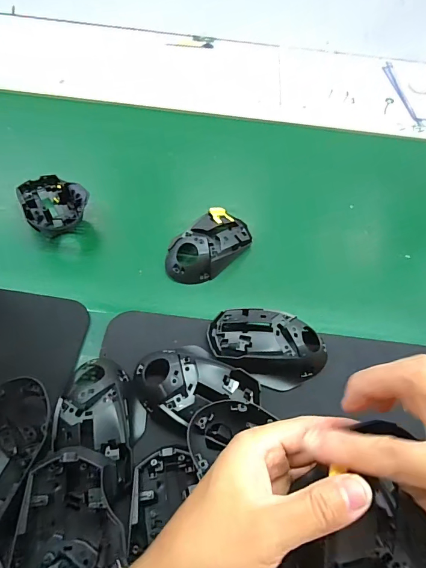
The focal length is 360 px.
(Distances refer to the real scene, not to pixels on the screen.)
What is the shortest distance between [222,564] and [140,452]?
0.161 metres

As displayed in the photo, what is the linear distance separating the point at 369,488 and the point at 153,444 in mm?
197

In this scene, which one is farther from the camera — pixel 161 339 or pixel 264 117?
pixel 264 117

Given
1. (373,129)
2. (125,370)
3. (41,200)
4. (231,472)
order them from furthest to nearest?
1. (373,129)
2. (41,200)
3. (125,370)
4. (231,472)

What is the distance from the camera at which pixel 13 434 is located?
30.3 centimetres

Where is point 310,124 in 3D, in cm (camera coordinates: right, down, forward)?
(17.2, -28.0, 63.5)

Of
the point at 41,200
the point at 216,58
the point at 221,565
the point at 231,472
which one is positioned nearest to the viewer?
the point at 221,565

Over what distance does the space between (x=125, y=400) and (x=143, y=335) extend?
7.6 cm

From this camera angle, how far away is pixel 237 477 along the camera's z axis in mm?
186

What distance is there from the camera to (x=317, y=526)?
0.545ft

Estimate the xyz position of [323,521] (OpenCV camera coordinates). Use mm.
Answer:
(51, 109, 167)

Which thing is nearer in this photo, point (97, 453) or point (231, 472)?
point (231, 472)

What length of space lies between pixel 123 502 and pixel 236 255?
0.276m

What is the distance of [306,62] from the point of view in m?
0.730

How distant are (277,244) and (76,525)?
732 millimetres

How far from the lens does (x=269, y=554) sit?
0.162m

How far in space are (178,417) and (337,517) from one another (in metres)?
0.161

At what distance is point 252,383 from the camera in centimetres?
33.0

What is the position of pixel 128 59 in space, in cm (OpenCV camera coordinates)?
(-16.7, -44.3, 71.4)

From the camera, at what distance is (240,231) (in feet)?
1.458

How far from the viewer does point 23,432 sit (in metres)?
0.306

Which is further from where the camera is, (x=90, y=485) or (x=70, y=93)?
(x=70, y=93)

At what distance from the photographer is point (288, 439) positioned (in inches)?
8.16
